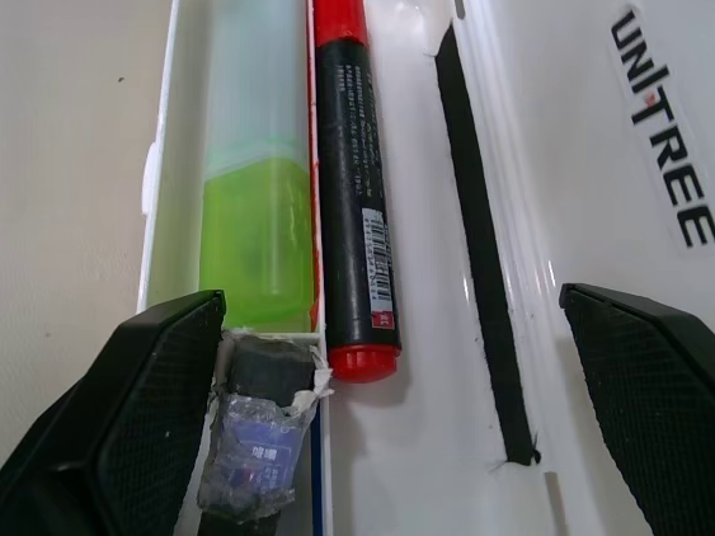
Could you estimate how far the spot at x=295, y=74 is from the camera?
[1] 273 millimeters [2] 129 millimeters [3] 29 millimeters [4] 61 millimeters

2

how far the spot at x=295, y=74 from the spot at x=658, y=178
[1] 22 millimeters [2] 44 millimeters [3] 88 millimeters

3

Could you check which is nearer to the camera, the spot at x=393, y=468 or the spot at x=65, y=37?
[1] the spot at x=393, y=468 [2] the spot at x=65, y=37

1

